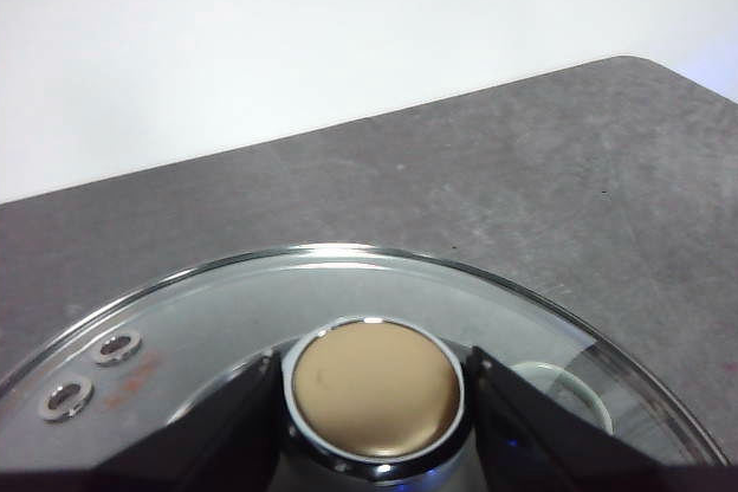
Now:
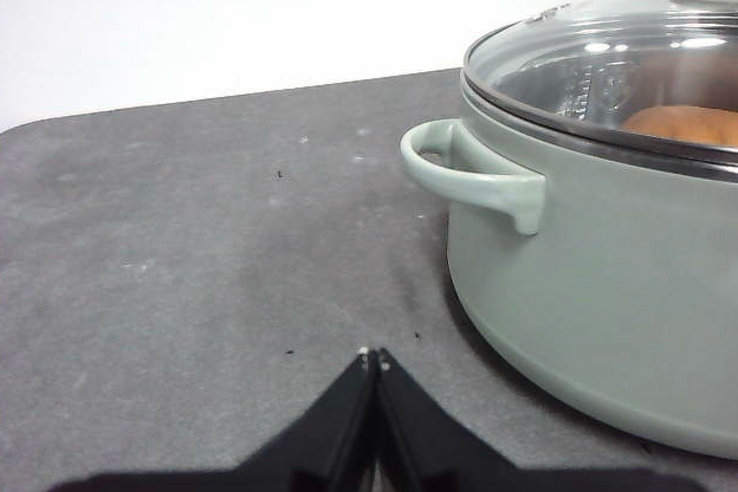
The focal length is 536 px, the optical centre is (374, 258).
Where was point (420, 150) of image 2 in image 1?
out of view
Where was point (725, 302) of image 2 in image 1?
out of view
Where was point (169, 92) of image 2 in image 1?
out of view
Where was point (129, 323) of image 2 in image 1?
out of view
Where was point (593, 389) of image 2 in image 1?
out of view
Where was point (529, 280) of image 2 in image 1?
out of view
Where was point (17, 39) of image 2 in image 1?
out of view
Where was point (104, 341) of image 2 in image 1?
out of view
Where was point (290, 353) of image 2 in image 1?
out of view
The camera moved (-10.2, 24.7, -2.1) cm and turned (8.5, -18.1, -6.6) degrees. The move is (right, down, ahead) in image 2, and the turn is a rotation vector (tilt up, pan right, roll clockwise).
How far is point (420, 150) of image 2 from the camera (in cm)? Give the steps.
Same point in image 1: out of view, so can't triangulate
Depth by eye ≈ 23.9 cm
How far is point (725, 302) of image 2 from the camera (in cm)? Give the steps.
Same point in image 1: out of view, so can't triangulate
Depth by eye ≈ 17.3 cm
